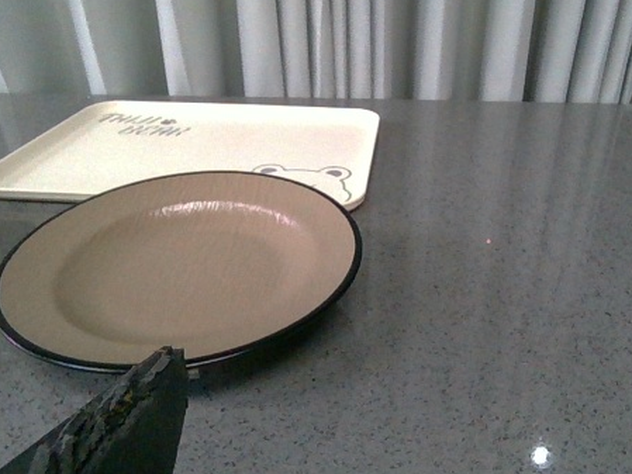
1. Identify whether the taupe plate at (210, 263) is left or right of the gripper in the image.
Left.
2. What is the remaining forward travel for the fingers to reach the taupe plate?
0.253m.
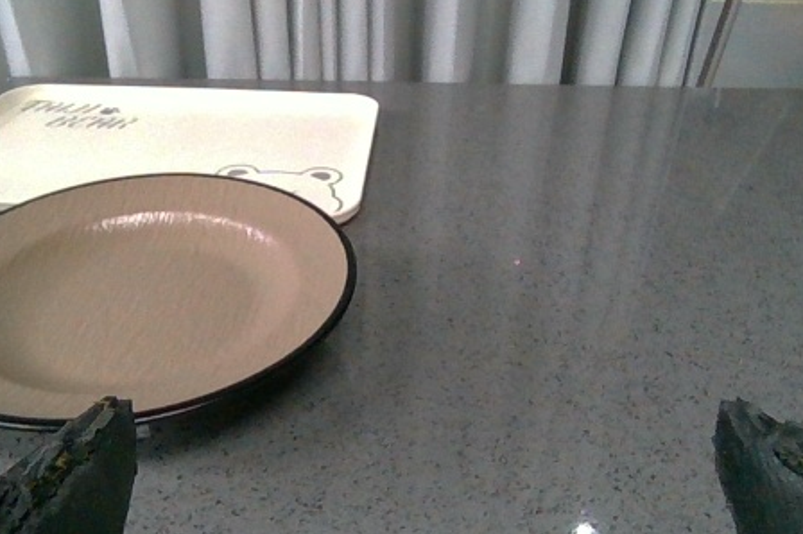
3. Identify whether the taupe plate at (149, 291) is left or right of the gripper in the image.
Left.
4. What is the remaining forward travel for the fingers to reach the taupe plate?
0.254m.
